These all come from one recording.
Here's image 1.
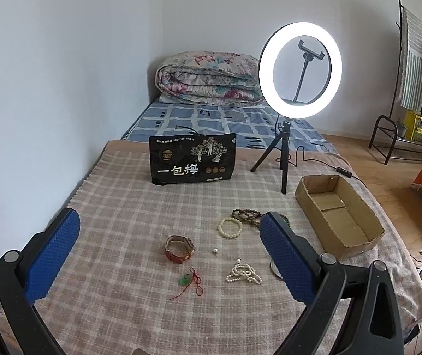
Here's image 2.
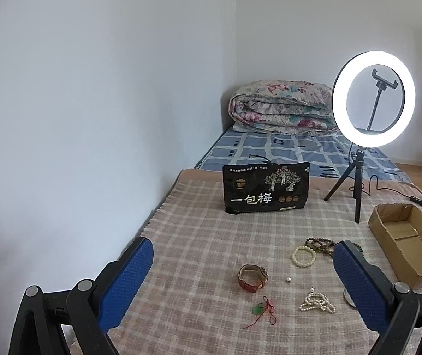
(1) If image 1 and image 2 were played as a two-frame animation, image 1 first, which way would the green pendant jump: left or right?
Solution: right
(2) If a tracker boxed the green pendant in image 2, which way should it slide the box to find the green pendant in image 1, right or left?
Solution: left
